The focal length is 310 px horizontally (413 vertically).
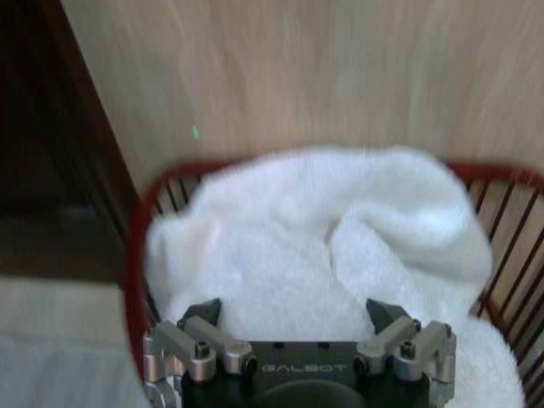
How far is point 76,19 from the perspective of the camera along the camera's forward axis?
0.28 metres

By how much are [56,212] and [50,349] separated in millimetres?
234

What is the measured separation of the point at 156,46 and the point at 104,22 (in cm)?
4.8

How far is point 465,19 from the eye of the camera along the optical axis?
0.770 ft

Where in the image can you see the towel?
(294, 238)

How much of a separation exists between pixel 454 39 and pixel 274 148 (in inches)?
6.86

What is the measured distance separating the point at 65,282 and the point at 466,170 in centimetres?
85.4

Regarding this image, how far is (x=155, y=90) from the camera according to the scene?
1.008 feet

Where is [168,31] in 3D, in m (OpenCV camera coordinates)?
(-0.092, -0.115, 0.274)

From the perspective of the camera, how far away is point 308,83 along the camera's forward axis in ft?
0.92

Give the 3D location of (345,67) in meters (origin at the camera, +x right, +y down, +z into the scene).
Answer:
(0.065, -0.090, 0.268)

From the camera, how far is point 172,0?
0.26m

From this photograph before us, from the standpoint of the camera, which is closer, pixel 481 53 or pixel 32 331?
pixel 481 53

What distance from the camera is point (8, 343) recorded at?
670mm

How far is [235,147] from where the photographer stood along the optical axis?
1.077 feet

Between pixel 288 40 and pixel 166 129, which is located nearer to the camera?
pixel 288 40

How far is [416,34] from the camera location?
0.806ft

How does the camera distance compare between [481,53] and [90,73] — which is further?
[90,73]
